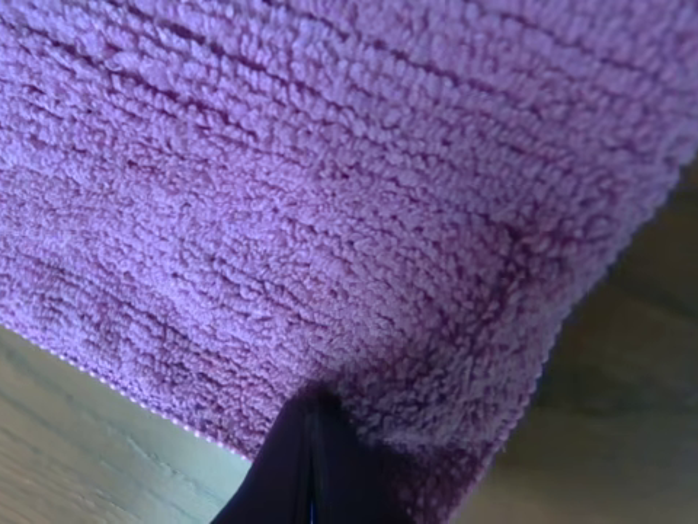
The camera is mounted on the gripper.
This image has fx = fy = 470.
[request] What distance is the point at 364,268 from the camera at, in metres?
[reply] 0.078
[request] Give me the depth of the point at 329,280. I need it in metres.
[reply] 0.081
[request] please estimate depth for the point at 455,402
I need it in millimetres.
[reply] 84
